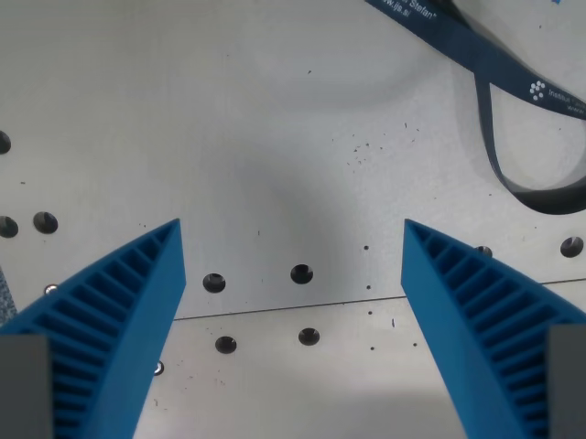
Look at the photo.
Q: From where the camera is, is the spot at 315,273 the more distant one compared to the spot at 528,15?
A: yes
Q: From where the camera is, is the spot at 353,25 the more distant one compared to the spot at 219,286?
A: no
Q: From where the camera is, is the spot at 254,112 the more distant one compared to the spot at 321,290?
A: no
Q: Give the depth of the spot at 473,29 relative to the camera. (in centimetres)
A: 37.0 cm
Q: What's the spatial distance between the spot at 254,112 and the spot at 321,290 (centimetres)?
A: 15.5 cm
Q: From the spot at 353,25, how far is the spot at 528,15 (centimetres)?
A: 11.4 cm
